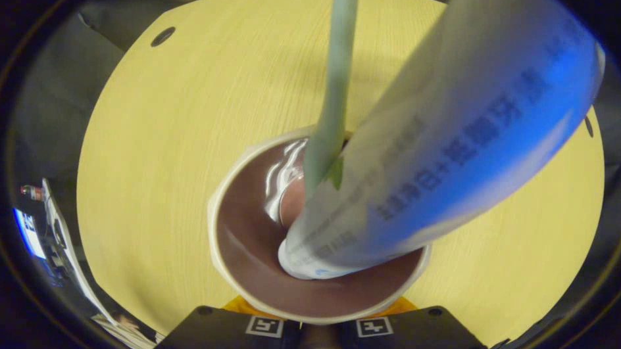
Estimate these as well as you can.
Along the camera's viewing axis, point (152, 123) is 25 centimeters out.
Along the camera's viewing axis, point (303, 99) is 22 centimeters out.
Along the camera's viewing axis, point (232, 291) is 22 centimeters out.
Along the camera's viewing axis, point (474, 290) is 19 centimeters out.
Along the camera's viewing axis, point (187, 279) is 23 centimeters out.
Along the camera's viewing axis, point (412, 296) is 20 centimeters out.
